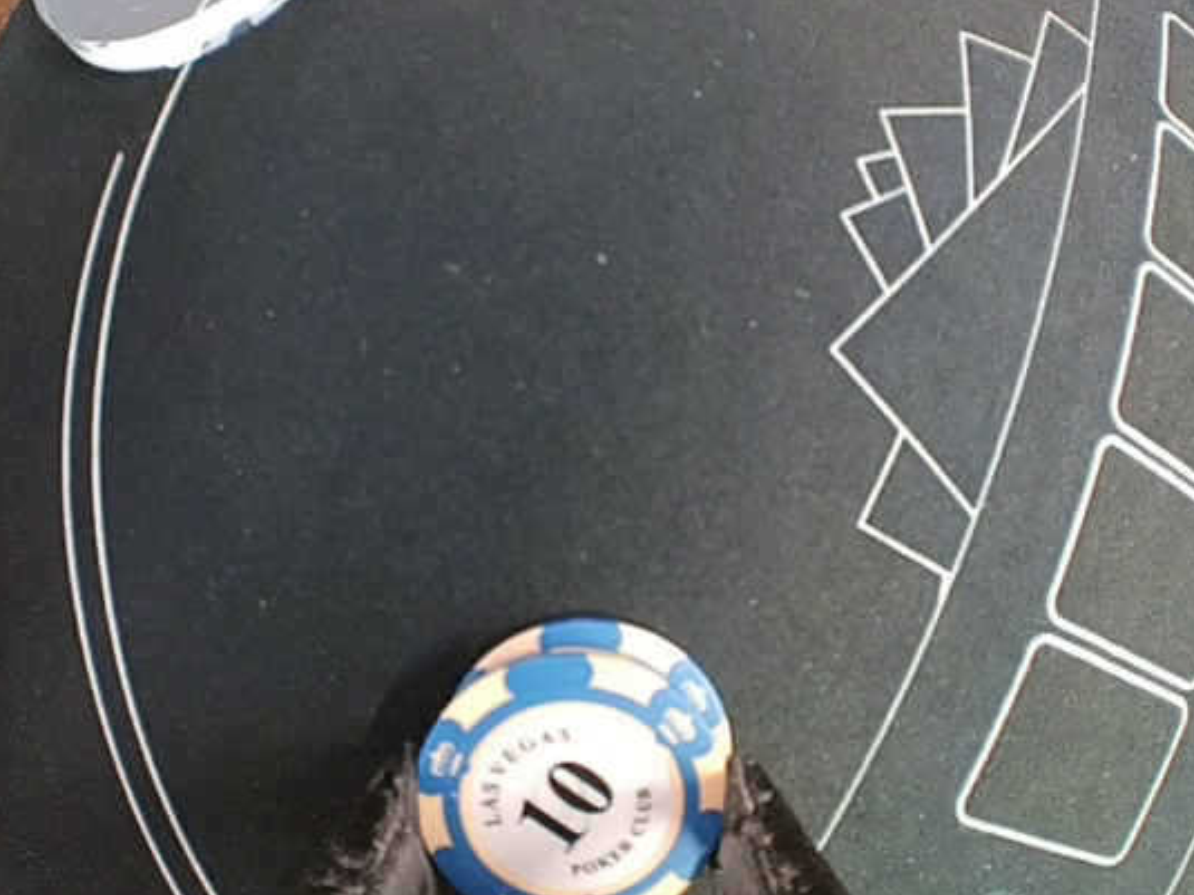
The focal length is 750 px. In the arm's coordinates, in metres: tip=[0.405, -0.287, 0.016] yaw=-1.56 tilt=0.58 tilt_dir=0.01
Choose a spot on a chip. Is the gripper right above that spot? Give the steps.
Chip: at (572, 771)
Spot straight below the gripper: (572, 798)
Offset right in the image ≈ 0.000 m
Offset up in the image ≈ 0.008 m
Image right, in the arm's axes = (cos(yaw), sin(yaw)) = (cos(-1.56), sin(-1.56)) = (0.011, -1.000)
Image up, in the arm's axes = (-sin(yaw), cos(yaw)) = (1.000, 0.011)
Move = offset right * image right + offset up * image up = 0.000 * (0.011, -1.000) + 0.008 * (1.000, 0.011) = (0.008, 0.000) m
Target = tip + move = (0.405, -0.287) + (0.008, 0.000) = (0.413, -0.287) m
Length of the move = sqrt(0.008^2 + 0.000^2) = 0.008 m
Lined up (within 0.02 m)? 0.008 < 0.02, so yes
